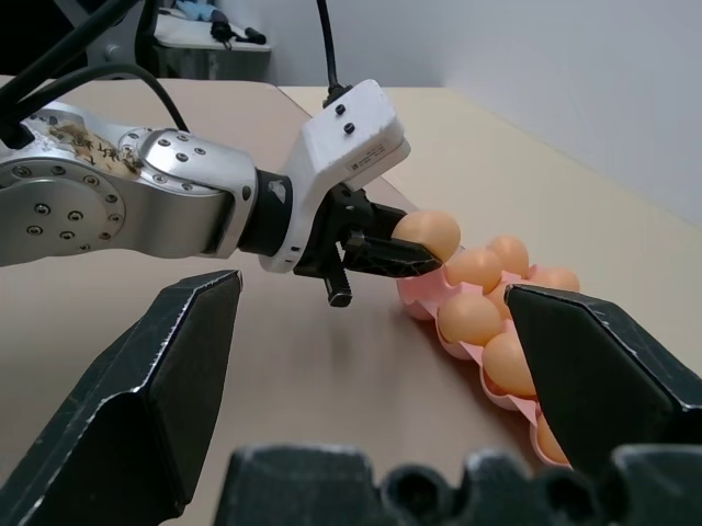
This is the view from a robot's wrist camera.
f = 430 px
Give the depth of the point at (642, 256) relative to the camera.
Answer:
approx. 0.474 meters
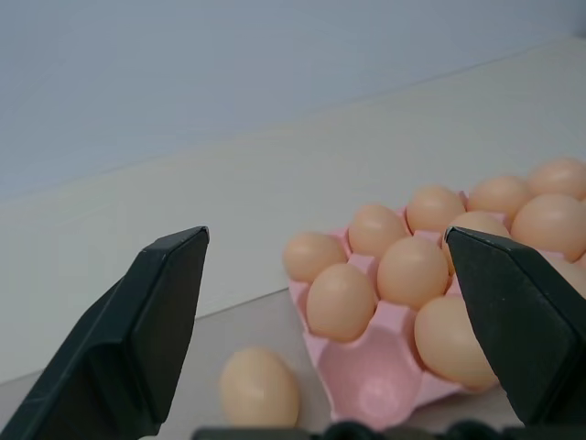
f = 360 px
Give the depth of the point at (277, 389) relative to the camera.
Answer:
approx. 0.170 meters
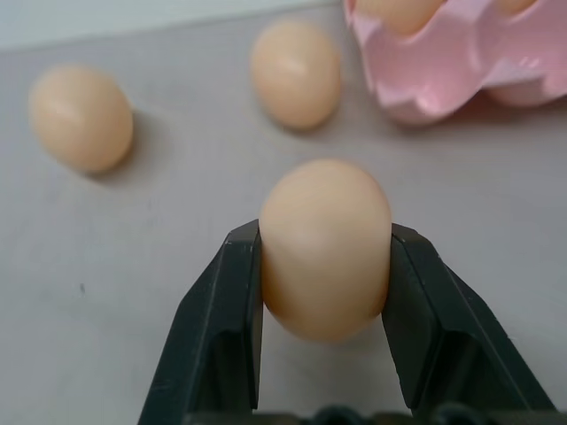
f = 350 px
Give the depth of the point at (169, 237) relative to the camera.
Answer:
approx. 0.136 meters
